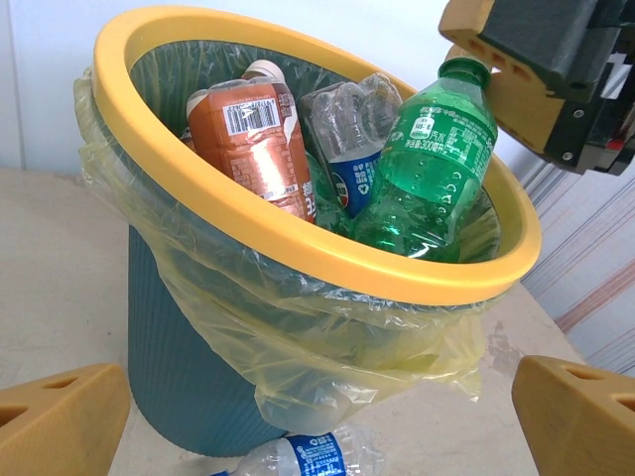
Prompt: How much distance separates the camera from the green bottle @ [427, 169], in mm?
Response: 205 millimetres.

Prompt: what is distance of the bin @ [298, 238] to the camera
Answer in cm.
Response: 13.6 centimetres.

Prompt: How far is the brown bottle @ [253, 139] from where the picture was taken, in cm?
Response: 19.1 centimetres.

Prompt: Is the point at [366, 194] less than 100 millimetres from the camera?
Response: Nope.

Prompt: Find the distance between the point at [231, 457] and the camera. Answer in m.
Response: 0.354 metres.

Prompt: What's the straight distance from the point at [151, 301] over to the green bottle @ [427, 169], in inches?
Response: 7.1 inches.

